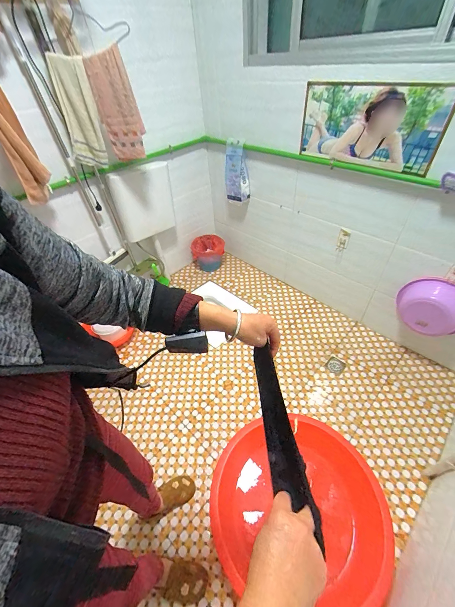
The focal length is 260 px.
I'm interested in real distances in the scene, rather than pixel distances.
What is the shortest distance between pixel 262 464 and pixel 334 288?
3.664 ft

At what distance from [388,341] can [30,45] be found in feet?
7.079

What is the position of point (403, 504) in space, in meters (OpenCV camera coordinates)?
(0.686, 0.783, 1.003)

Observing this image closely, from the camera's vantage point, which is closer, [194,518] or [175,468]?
[194,518]

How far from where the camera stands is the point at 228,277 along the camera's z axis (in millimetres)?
2015

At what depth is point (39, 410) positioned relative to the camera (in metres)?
0.204

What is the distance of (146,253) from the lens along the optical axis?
177.6cm

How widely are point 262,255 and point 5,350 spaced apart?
188.5 cm

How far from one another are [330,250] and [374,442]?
1033 millimetres

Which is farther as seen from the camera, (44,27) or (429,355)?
(429,355)

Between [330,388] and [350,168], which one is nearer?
[350,168]

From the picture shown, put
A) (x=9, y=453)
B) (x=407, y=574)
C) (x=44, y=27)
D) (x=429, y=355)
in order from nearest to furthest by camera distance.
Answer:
(x=9, y=453) → (x=407, y=574) → (x=44, y=27) → (x=429, y=355)

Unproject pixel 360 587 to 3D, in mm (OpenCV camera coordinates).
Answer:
(404, 865, 786)

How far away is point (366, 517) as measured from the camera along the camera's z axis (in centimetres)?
91.9

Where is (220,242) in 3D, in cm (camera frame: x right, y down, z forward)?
(-6.1, -49.4, 209.1)

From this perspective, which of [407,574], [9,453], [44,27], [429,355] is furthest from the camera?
[429,355]

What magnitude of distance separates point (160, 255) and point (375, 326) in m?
1.497

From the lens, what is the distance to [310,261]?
5.662 feet

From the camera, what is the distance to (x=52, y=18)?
3.283 feet

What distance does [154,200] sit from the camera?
161.0cm

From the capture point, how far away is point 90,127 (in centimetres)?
117.9

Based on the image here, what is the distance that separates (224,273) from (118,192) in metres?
0.926

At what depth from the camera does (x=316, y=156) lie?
1.269 meters
